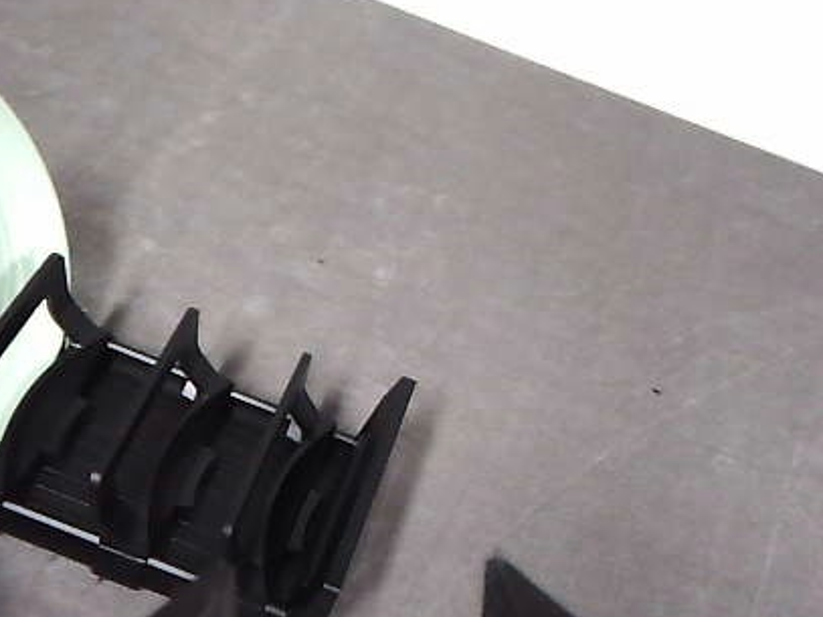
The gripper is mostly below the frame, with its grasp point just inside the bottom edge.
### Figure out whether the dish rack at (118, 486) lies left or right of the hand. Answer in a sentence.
Horizontally, the dish rack at (118, 486) is offset from the gripper to the left.

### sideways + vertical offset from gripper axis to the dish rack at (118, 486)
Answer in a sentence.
To line the gripper up with the dish rack at (118, 486) in its own frame, it should move 11.3 cm left and 13.5 cm down.

